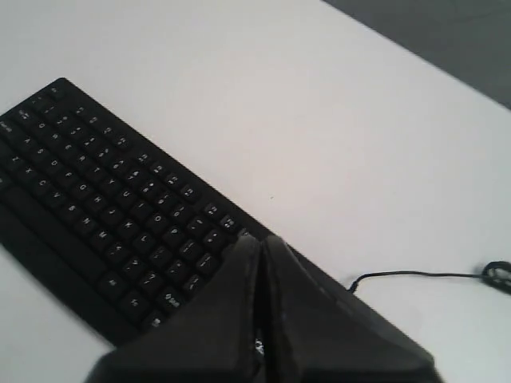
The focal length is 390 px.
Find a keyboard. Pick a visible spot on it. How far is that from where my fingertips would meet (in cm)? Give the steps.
Where the fingertips would meet: at (260, 285), depth ≈ 12.0 cm
Keyboard: at (120, 230), depth ≈ 33.1 cm
Ahead = object depth - fingertip depth = 33.1 - 12.0 = 21.1 cm
Right of the fingertips ≈ -11.5 cm
Down from the fingertips ≈ 1.3 cm
Straight-line distance = √(ahead² + right² + down²) = √(21.1² + (-11.5)² + 1.3²) = 24.1 cm
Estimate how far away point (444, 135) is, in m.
0.47
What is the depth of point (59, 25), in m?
0.48
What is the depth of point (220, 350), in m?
0.06
